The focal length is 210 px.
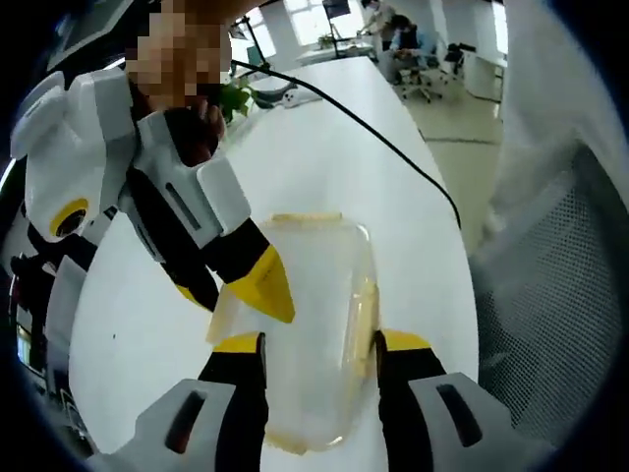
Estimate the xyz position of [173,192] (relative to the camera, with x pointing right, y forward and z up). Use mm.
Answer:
(-66, 76, 20)

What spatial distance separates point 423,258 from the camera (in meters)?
0.205

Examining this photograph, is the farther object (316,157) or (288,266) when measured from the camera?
(316,157)

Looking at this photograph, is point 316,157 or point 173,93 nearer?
point 173,93

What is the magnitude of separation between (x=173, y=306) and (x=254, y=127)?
20.99 inches

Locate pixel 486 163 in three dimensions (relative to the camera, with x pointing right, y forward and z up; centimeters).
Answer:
(139.3, 123.4, 61.2)

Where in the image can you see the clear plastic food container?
[310,324]

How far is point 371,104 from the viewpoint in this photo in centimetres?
45.7

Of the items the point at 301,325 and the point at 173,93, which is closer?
the point at 173,93

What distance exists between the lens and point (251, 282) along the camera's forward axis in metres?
0.097

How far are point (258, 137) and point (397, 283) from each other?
19.15 inches

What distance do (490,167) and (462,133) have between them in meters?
0.547

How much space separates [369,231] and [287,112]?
0.512 meters

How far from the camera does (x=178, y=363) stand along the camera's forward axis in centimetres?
19.4

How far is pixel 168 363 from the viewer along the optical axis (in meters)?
0.195

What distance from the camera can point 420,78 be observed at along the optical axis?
2056 mm

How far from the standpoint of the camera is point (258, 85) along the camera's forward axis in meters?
1.053

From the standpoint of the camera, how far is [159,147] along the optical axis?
0.063m
